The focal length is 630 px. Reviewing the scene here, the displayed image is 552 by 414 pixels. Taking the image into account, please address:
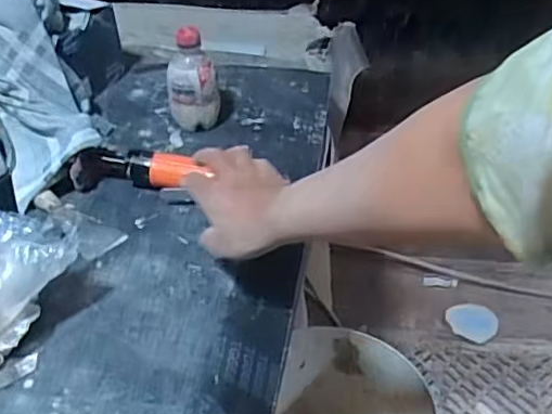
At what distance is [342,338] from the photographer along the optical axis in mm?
1002

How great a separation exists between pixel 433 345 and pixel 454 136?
116.4 cm

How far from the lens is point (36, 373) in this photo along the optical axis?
1.766 feet

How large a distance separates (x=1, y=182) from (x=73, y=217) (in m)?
0.14

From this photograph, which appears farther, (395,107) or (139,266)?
(395,107)

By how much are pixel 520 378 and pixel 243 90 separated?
870mm

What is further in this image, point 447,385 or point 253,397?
point 447,385

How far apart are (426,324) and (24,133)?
1.00 meters

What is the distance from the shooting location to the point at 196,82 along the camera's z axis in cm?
80.5

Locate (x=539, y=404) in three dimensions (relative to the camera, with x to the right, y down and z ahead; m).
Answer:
(0.532, 0.400, 1.298)

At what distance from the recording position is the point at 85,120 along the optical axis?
2.379ft

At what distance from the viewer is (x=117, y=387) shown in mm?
520

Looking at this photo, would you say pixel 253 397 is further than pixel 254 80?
No

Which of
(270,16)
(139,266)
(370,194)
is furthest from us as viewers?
(270,16)

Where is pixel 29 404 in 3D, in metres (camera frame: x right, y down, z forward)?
(-0.204, 0.163, 0.512)

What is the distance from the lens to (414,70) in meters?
1.75

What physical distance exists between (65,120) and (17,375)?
32.1 cm

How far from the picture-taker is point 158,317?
58.7 centimetres

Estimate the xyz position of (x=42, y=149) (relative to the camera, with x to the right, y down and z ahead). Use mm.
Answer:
(-286, -71, 759)

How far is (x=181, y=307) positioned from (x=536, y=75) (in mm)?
412

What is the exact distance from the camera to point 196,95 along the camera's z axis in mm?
816

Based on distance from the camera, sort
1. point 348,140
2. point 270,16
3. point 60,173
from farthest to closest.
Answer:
point 348,140 > point 270,16 > point 60,173

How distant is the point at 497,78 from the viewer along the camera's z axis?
11.61 inches
